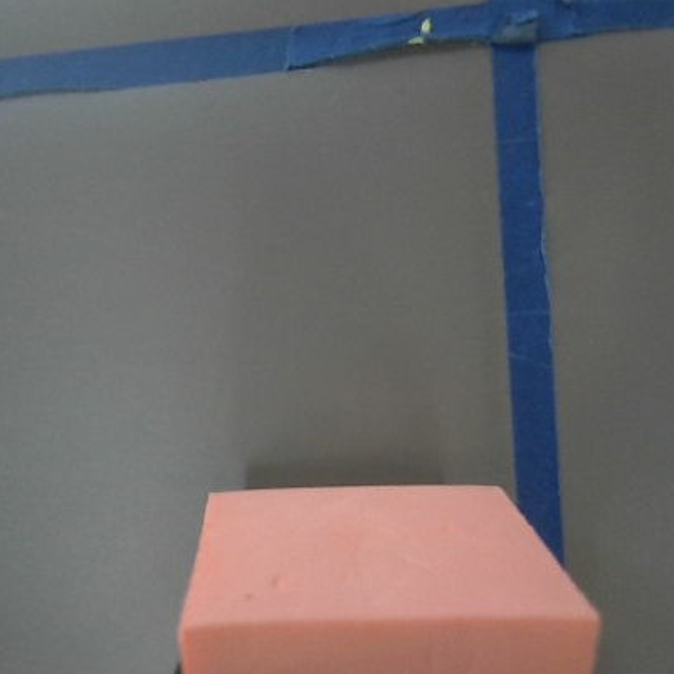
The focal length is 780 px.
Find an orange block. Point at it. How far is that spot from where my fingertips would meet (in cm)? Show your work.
Where the fingertips would meet: at (365, 671), depth ≈ 16.0 cm
Orange block: at (389, 639), depth ≈ 11.3 cm
Forward = object depth − fingertip depth = 11.3 − 16.0 = -4.7 cm
Right of the fingertips ≈ 0.0 cm
Down from the fingertips ≈ -2.2 cm
Distance = √(forward² + right² + down²) = √((-4.7)² + 0.0² + (-2.2)²) = 5.2 cm
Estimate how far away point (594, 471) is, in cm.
17.8
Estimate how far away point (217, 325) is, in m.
0.18
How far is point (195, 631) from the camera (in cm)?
11.2
